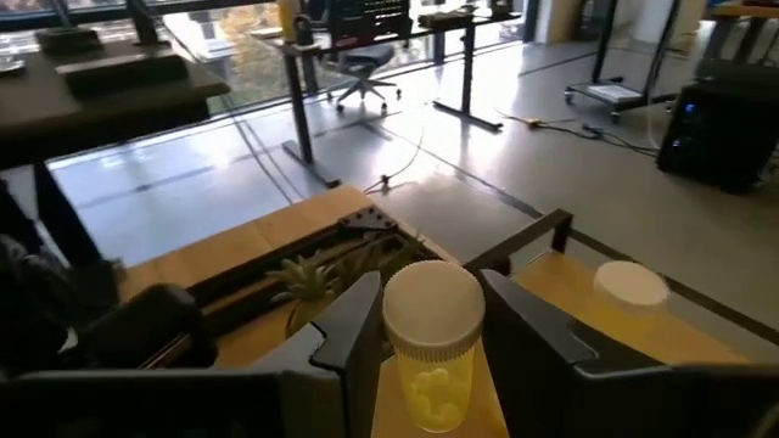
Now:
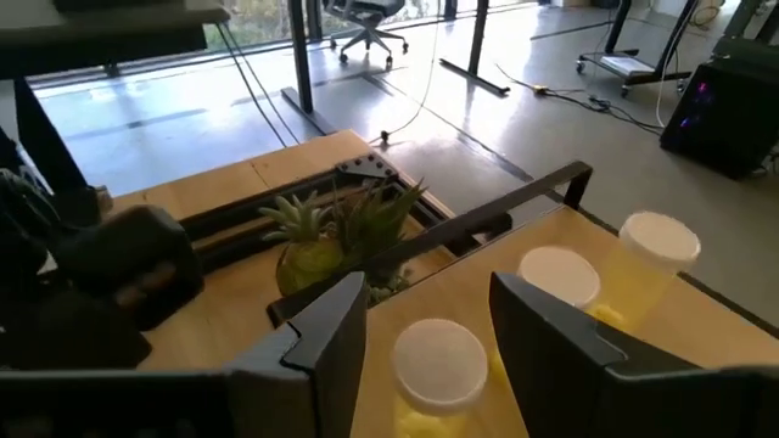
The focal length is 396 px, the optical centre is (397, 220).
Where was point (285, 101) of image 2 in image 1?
[286, 154]
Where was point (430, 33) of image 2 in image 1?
[421, 78]
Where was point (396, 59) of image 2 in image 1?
[390, 104]
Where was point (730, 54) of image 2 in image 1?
[712, 75]
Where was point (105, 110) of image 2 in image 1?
[114, 176]
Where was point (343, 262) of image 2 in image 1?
hidden
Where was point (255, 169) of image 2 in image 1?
[259, 230]
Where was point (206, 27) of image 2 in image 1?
[209, 99]
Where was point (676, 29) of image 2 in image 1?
[656, 55]
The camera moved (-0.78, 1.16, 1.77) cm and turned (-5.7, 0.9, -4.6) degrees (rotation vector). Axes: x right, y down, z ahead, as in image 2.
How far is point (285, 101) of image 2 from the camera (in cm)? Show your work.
Same point in image 1: (286, 154)
Lens distortion: small
Corrected for the turn = (286, 154) rotated by (5.7, -0.9, 4.6) degrees = (284, 103)
Parallax in y = 103 − 101 = 2 px, too small to triangulate
Depth by eye ≈ 264.3 cm
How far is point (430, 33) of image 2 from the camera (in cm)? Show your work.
Same point in image 1: (421, 78)
Lens distortion: small
Corrected for the turn = (421, 78) rotated by (5.7, -0.9, 4.6) degrees = (429, 34)
Parallax in x = 429 − 430 = -1 px, too small to triangulate
Depth by eye ≈ 372.0 cm
